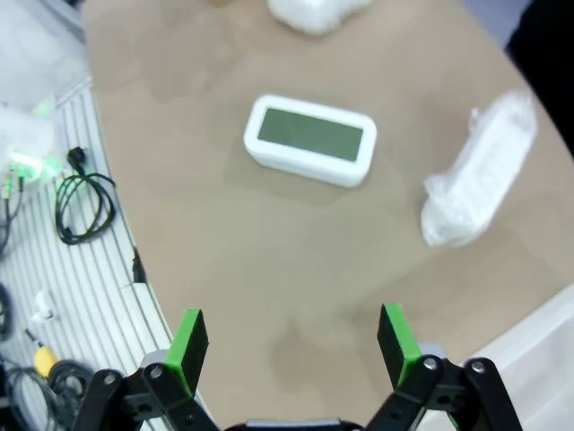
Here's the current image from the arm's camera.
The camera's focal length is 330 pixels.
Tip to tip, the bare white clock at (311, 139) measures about 14 centimetres.
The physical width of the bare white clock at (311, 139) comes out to 8 centimetres.
